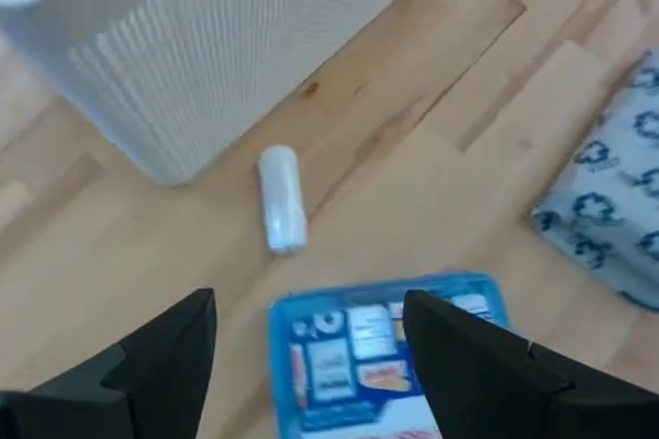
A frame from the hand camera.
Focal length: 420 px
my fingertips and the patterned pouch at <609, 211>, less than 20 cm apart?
no
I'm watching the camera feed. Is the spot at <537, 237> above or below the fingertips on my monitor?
above
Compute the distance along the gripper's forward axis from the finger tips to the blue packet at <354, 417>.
about 11.6 cm
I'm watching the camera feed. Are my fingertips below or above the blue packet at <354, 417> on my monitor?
above
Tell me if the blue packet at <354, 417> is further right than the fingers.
yes
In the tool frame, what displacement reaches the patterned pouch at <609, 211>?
right 24.1 cm; down 3.4 cm; forward 20.1 cm
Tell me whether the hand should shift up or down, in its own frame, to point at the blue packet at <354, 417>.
down
